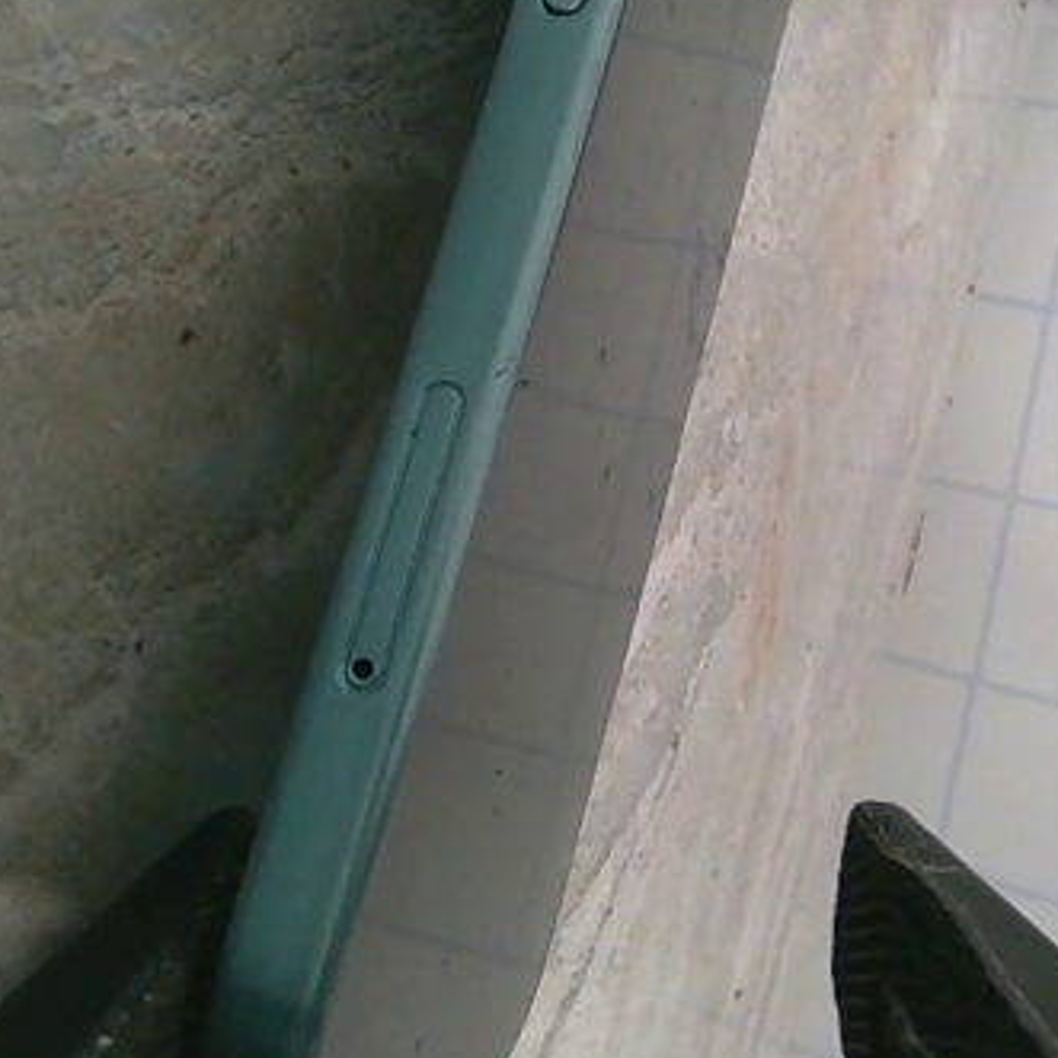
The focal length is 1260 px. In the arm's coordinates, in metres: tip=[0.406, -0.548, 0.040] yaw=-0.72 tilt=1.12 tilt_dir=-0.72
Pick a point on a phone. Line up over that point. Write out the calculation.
Phone: at (452, 474)
Spot straight below the gripper: (275, 773)
Gap right in the image: about 0.000 m
Gap up in the image: about 0.033 m
Image right, in the arm's axes = (cos(yaw), sin(yaw)) = (cos(-0.72), sin(-0.72)) = (0.752, -0.659)
Image up, in the arm's axes = (-sin(yaw), cos(yaw)) = (0.659, 0.752)
Move = gap right * image right + gap up * image up = 0.000 * (0.752, -0.659) + 0.033 * (0.659, 0.752) = (0.022, 0.025) m
New position = tip + move = (0.406, -0.548) + (0.022, 0.025) = (0.428, -0.523) m
Length of the move = sqrt(0.022^2 + 0.025^2) = 0.033 m
Lined up before moving (within 0.02 m)? 0.033 >= 0.02, so no
